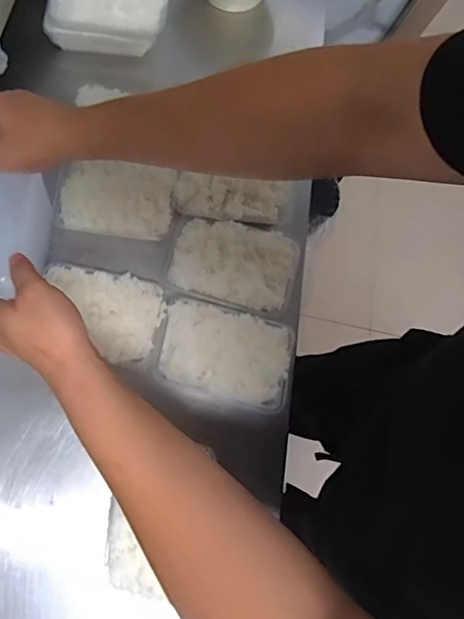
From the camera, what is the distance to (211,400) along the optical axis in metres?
0.611

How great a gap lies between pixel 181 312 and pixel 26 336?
277 mm

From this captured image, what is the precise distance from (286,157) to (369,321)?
122.5cm

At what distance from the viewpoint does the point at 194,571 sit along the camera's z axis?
297 millimetres

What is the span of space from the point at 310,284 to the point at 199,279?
0.898 meters

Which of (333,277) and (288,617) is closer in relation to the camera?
(288,617)

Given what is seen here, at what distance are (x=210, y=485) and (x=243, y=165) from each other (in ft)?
0.759

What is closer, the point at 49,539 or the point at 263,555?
the point at 263,555

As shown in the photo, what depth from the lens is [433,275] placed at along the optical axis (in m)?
1.471

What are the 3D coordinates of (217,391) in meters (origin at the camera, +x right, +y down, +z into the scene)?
(-0.025, 0.096, 0.612)

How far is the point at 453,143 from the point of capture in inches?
13.98

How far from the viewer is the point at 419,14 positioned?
3.748ft

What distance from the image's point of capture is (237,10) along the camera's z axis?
77.9cm

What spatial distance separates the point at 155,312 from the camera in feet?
1.982

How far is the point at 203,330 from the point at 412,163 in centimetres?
33.6

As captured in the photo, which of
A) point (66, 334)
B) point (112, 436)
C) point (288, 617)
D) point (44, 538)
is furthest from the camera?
point (44, 538)

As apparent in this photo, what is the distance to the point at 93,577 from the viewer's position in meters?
0.564

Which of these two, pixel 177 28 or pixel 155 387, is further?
pixel 177 28

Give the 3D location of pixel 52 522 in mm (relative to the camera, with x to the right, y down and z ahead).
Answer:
(-212, 244, 557)

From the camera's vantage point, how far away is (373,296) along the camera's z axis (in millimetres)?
1507

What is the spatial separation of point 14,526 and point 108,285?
299mm

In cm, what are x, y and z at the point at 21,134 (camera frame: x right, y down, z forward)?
(-17.6, -14.7, 36.5)

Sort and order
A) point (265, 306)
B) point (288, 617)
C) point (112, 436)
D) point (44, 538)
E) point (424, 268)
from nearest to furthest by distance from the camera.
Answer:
1. point (288, 617)
2. point (112, 436)
3. point (44, 538)
4. point (265, 306)
5. point (424, 268)
